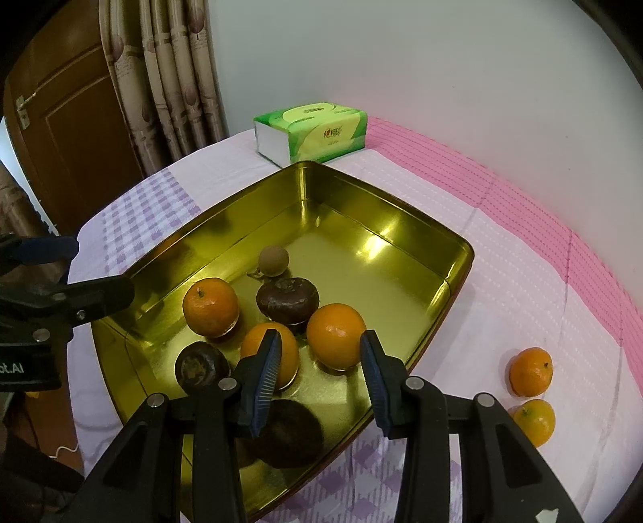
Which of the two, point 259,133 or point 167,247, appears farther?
point 259,133

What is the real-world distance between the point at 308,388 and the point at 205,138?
1141 mm

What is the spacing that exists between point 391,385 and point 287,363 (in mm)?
69

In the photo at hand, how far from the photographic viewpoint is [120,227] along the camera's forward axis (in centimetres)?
25.0

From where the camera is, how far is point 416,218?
17.4 cm

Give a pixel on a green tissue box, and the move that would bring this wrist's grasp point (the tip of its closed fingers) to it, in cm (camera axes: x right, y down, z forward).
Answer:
(312, 132), offset (-1.0, -20.3, 13.4)

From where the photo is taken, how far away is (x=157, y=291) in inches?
6.81

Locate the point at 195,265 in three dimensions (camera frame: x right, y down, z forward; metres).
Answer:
(-0.105, -0.006, 0.193)

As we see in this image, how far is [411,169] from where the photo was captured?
300 mm

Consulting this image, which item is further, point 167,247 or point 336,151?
point 336,151

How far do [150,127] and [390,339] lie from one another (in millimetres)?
1116

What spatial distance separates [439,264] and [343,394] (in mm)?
123

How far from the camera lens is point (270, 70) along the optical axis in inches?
21.19

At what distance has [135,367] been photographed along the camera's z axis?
0.475 feet

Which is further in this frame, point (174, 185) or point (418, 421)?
point (174, 185)

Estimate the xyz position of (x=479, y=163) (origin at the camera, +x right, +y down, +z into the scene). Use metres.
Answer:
(0.268, -0.184, 0.323)

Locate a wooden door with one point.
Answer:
(68, 132)

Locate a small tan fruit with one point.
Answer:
(273, 260)

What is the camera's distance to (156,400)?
62mm

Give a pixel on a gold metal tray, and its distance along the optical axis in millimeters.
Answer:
(386,225), 203 millimeters

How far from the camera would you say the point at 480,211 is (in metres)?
0.25
